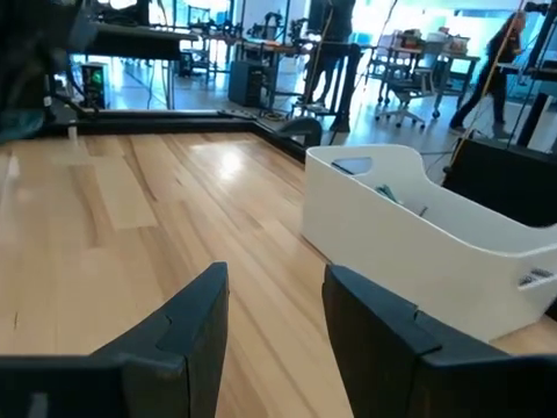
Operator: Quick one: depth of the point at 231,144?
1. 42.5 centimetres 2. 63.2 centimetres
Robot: 2. 63.2 centimetres
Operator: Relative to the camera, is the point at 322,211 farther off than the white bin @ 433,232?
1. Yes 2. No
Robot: 1. Yes
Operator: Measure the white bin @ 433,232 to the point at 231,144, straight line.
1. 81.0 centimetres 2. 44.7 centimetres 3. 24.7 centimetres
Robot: 2. 44.7 centimetres
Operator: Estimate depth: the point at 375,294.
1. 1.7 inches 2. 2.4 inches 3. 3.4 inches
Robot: 3. 3.4 inches
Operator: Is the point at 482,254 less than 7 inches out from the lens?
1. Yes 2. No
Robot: 2. No
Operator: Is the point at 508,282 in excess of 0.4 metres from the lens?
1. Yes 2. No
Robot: 2. No
